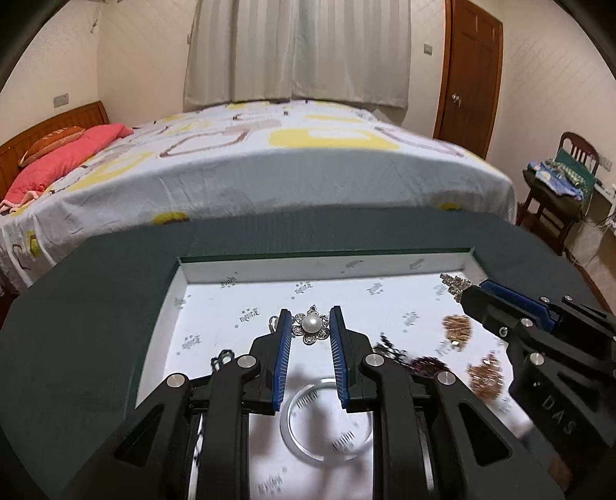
[INFO] camera distance difference the surface at x=383, y=101 vs the surface at x=214, y=80 (m): 0.24
[INFO] farther of the surface at x=324, y=222 and the surface at x=224, y=83: surface at x=224, y=83
[INFO] the surface at x=330, y=70 camera depth (m): 1.25
[INFO] the surface at x=185, y=98 distance to camera (m): 1.24
[INFO] lens-to-surface at x=383, y=76 distance (m): 1.30
